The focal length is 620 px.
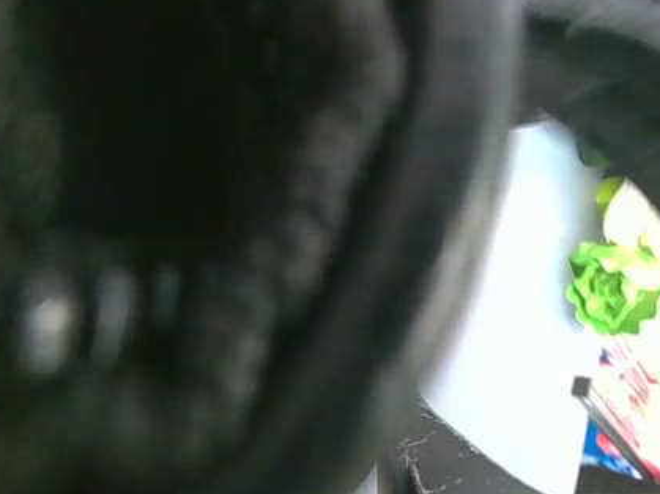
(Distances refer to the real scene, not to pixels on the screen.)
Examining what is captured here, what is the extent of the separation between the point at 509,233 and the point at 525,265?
0.052m

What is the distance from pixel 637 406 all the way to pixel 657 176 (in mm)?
997

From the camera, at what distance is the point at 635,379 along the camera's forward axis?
962 mm

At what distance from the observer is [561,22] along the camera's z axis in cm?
12.0

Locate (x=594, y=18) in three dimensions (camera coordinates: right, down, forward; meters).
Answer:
(0.049, -0.043, 0.112)

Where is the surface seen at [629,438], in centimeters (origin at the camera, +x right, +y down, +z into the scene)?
(45.9, 29.4, 90.3)

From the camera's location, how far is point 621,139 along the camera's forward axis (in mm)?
126

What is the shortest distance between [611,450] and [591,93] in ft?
3.278

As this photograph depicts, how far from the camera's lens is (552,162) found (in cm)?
76.1

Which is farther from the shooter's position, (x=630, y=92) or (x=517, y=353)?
(x=517, y=353)

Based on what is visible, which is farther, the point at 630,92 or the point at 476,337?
the point at 476,337

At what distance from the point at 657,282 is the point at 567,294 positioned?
110 millimetres

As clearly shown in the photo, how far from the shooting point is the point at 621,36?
10.9cm

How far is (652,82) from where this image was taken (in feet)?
0.356

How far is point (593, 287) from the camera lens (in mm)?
769

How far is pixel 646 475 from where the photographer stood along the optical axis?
1005mm
